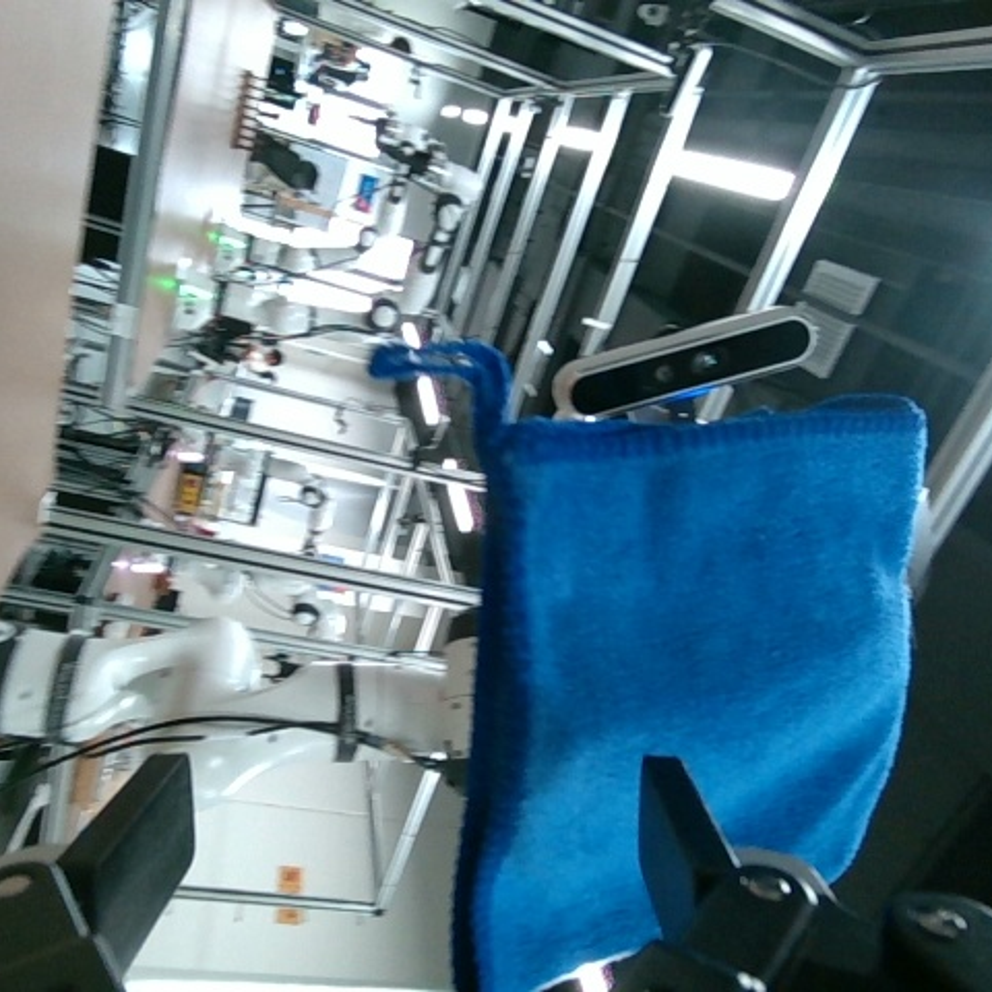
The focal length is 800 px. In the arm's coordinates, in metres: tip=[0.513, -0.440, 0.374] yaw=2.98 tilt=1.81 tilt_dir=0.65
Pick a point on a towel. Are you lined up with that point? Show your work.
Towel: pixel (697, 600)
Where the gripper would land if lowered vertically: (416, 807)
Gap right in the picture ~ 0.042 m
Gap up in the picture ~ -0.034 m (as if seen from straight overhead; perspective puts the point's pixel above the landing spot)
Picture right, in the arm's axes = (cos(yaw), sin(yaw)) = (cos(2.98), sin(2.98)) = (-0.987, 0.161)
Picture up, in the arm's axes = (-sin(yaw), cos(yaw)) = (-0.161, -0.987)
Move = gap right * picture right + gap up * picture up = 0.042 * (-0.987, 0.161) + (-0.034) * (-0.161, -0.987) = (-0.036, 0.040) m
Target = tip + move = (0.513, -0.440) + (-0.036, 0.040) = (0.477, -0.400) m
Distance to move = sqrt((-0.036)**2 + 0.040**2) = 0.054 m
Lined up (within 0.02 m)? 0.054 >= 0.02, so no
